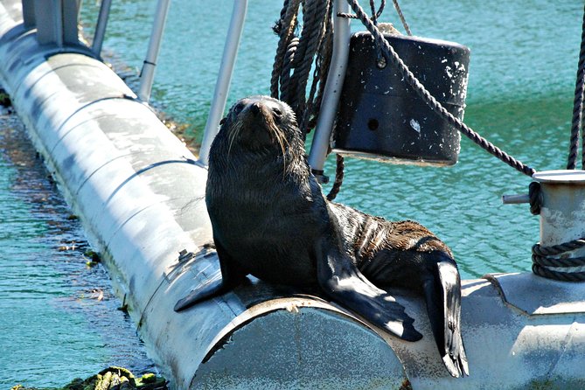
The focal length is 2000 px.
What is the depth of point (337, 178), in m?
10.594
